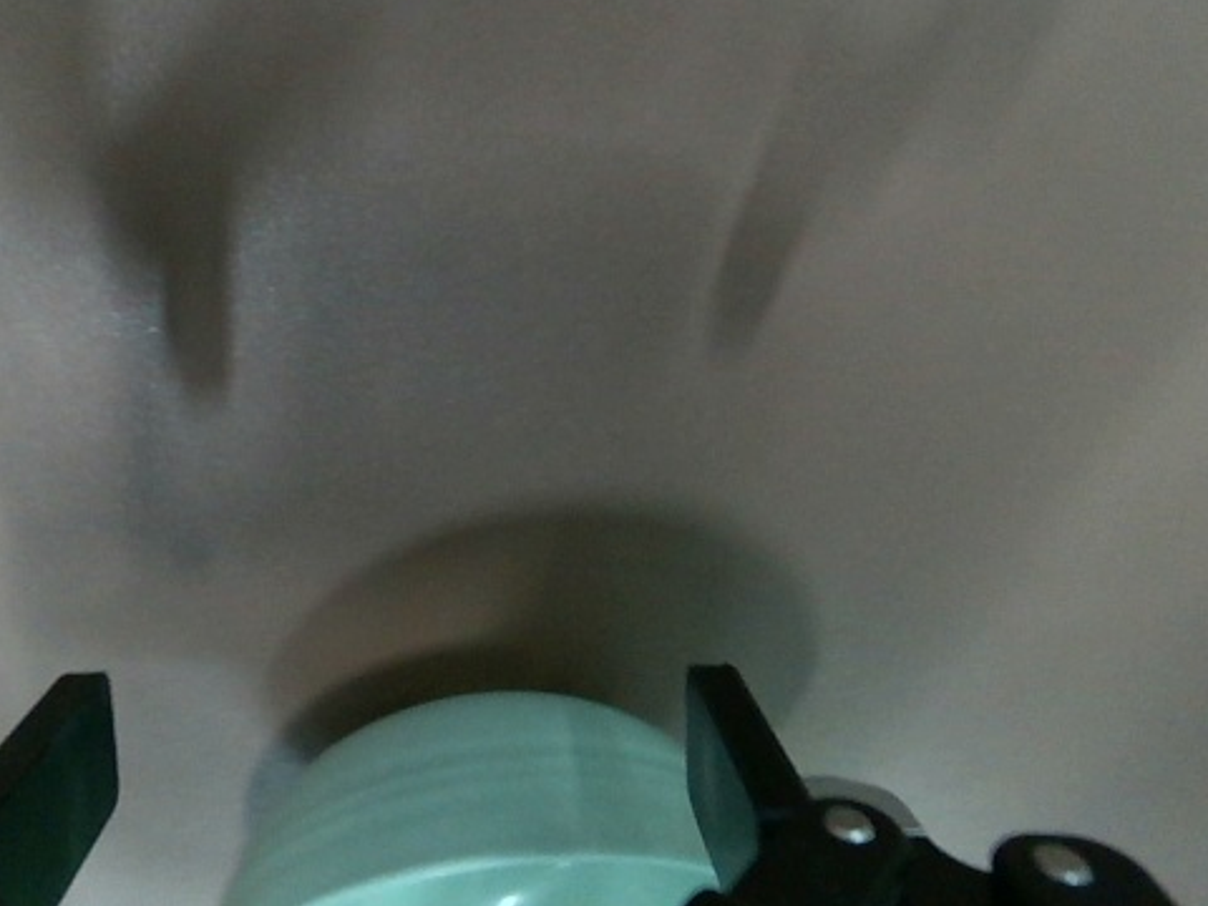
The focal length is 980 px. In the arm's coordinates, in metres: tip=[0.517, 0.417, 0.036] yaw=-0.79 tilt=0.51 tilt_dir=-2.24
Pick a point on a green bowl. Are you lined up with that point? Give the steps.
Green bowl: pixel (504, 806)
Spot straight below the gripper: (399, 498)
Offset right in the picture ≈ 0.017 m
Offset up in the picture ≈ -0.035 m
Picture right, in the arm's axes = (cos(yaw), sin(yaw)) = (cos(-0.79), sin(-0.79)) = (0.704, -0.710)
Picture up, in the arm's axes = (-sin(yaw), cos(yaw)) = (0.710, 0.704)
Move = offset right × picture right + offset up × picture up = 0.017 × (0.704, -0.710) + (-0.035) × (0.710, 0.704) = (-0.013, -0.037) m
Target = tip + move = (0.517, 0.417) + (-0.013, -0.037) = (0.504, 0.380) m
Length of the move = √((-0.013)² + (-0.037)²) = 0.039 m
Lined up (within 0.02 m)? 0.039 ≥ 0.02, so no
